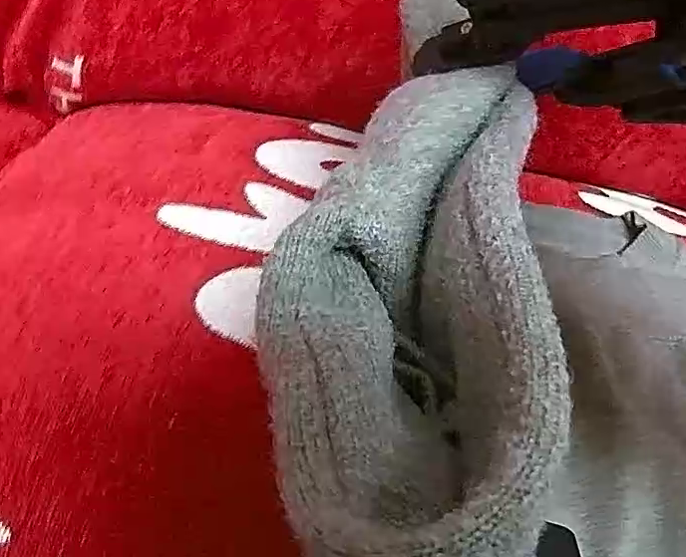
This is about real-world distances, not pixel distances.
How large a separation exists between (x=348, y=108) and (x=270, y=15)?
8.5 centimetres

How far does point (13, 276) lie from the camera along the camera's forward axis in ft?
0.887

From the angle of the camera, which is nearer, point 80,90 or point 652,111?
point 652,111

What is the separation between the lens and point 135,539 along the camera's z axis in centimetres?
18.5

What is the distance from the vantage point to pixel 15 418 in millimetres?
211

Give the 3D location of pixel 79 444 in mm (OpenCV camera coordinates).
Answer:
(-100, 59, 208)

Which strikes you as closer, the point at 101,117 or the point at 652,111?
the point at 652,111

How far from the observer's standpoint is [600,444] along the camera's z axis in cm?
23.8

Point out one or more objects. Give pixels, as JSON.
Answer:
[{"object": "grey sock", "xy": [418, 333]}]

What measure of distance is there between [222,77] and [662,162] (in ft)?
1.021

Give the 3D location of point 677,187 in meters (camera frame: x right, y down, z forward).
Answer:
(0.249, -0.072, 0.411)

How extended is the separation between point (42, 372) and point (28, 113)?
0.933 feet

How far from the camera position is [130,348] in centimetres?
24.5

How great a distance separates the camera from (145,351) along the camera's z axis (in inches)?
9.63

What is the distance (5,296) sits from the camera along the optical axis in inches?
10.23

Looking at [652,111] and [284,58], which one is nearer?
[652,111]

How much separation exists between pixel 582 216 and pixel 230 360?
0.251m

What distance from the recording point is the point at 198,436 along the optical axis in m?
0.219
